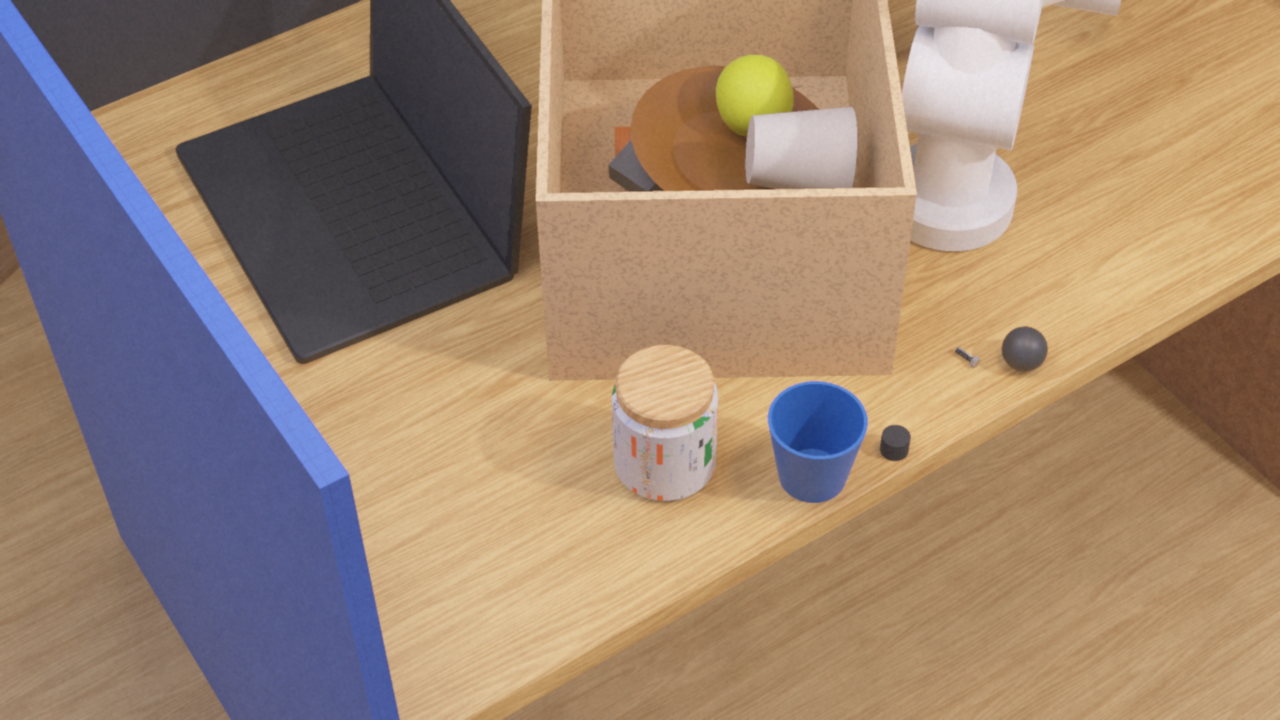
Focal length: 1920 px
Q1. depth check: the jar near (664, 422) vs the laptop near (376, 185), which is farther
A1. the laptop

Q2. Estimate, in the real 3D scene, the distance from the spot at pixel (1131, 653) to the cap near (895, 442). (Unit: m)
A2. 0.80 m

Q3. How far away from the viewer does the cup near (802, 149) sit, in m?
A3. 1.67 m

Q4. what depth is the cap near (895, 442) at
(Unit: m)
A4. 1.61 m

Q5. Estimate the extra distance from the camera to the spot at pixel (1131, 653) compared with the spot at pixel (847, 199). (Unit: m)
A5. 0.74 m

